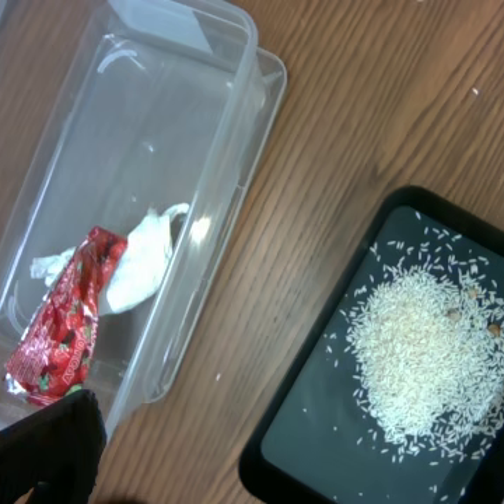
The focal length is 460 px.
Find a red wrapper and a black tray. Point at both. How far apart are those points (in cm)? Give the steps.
Red wrapper: at (63, 325), depth: about 33.4 cm
Black tray: at (294, 434), depth: about 38.3 cm
Offset in the image plane: about 19.6 cm
Depth offset = 38.3 - 33.4 = 4.9 cm
Distance = sqrt(offset in the image plane^2 + depth offset^2) = sqrt(19.6^2 + 4.9^2) = 20.2 cm
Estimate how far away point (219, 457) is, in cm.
38.9
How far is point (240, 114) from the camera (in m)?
0.32
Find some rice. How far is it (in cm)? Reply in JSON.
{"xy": [426, 356], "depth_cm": 37.7}
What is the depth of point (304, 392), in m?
0.38
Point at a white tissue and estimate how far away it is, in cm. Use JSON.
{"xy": [140, 259], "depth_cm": 36.3}
